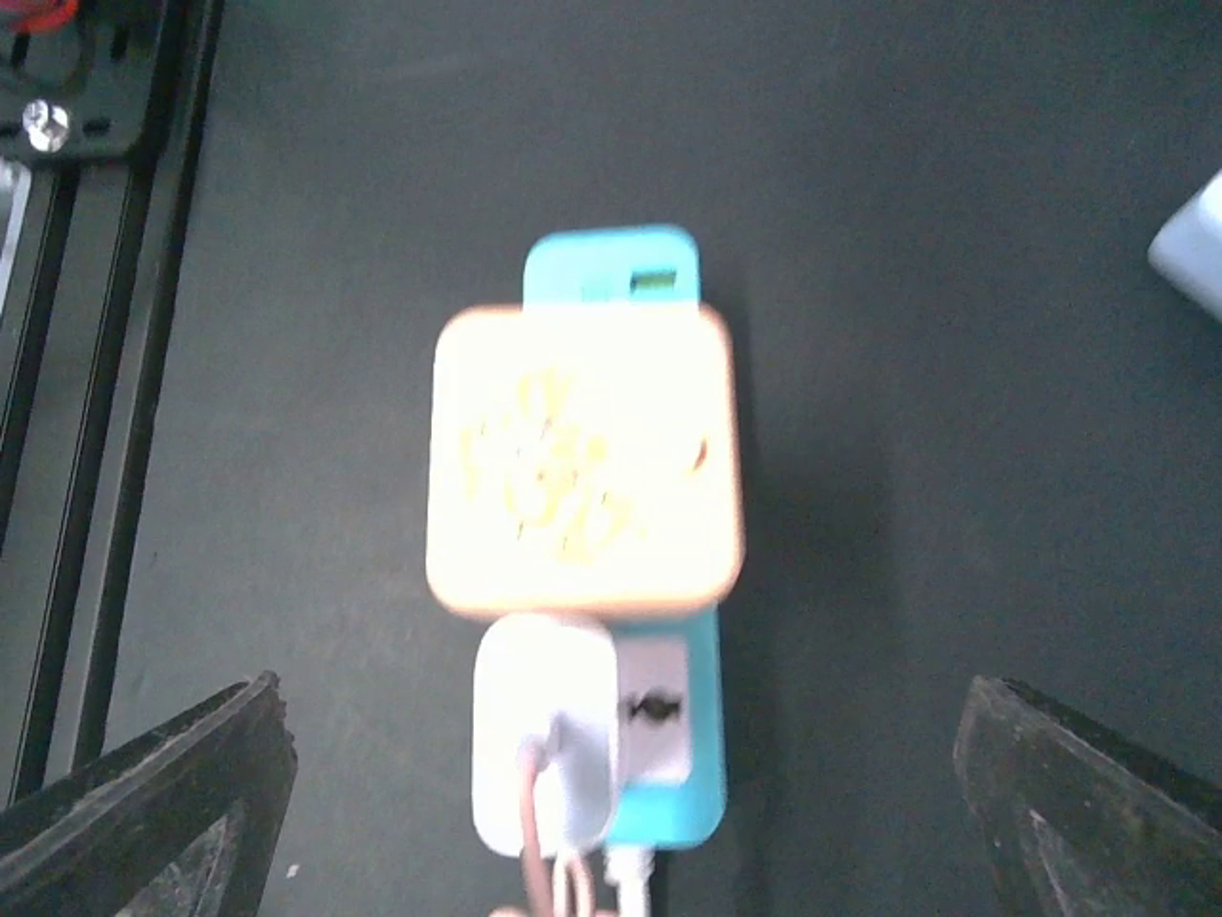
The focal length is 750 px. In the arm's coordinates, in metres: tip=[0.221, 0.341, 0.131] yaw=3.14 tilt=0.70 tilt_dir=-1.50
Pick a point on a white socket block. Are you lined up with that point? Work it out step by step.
White socket block: pixel (1186, 249)
Where the gripper would land if it went straight down: (645, 687)
Offset right in the picture ~ 0.154 m
Offset up in the picture ~ 0.117 m
Picture right, in the arm's axes = (cos(yaw), sin(yaw)) = (cos(3.14), sin(3.14)) = (-1.000, 0.002)
Picture up, in the arm's axes = (-sin(yaw), cos(yaw)) = (-0.002, -1.000)
Move = offset right * picture right + offset up * picture up = 0.154 * (-1.000, 0.002) + 0.117 * (-0.002, -1.000) = (-0.154, -0.117) m
Goal = tip + move = (0.221, 0.341) + (-0.154, -0.117) = (0.067, 0.224) m
Length of the move = sqrt((-0.154)**2 + (-0.117)**2) = 0.193 m
Lined up (within 0.02 m)? 0.193 >= 0.02, so no
